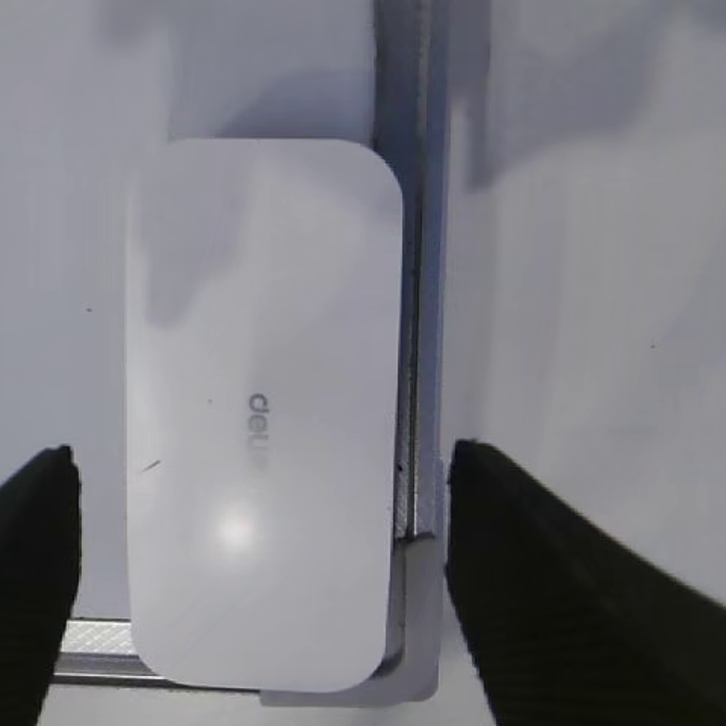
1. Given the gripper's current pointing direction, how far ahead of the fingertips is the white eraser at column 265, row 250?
It's 6.3 centimeters.
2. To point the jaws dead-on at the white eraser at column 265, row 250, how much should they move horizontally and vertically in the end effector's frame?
Go 0.3 centimeters right and 2.1 centimeters up.
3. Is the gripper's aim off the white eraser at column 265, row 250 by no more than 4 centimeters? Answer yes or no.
Yes
